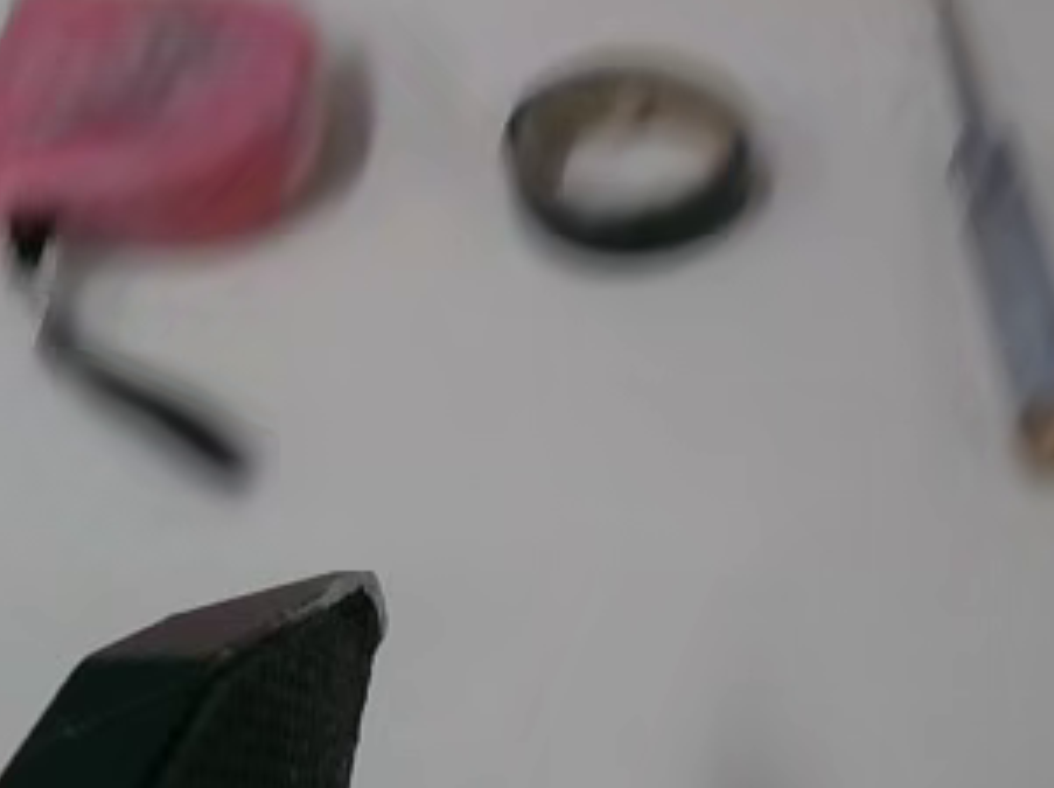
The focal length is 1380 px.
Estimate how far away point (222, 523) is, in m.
0.202
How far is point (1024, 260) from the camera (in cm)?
22.9
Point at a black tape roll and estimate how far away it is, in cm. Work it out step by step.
Pixel: (600, 96)
Edge pixels: (505, 159), (754, 159)
Size in the image = 754 - 505 = 249 px
Actual size ≈ 4.4 cm
Distance from the camera = focal length × actual size / size in the image = 1380 × 4.4 / 249 = 24.4 cm
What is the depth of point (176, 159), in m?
0.222
